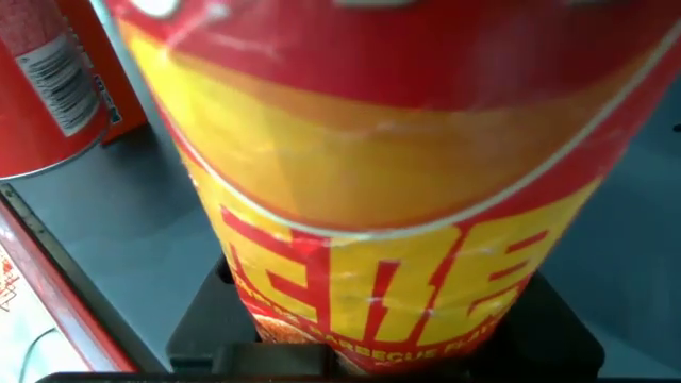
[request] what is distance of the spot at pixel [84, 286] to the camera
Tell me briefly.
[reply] The z-distance from the camera to the spot at pixel [84, 286] is 17.9 cm.
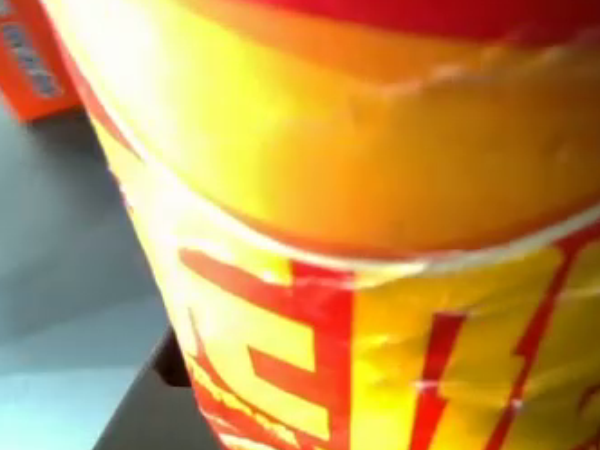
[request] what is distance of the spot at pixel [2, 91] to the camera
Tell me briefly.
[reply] The z-distance from the camera to the spot at pixel [2, 91] is 26.3 cm.
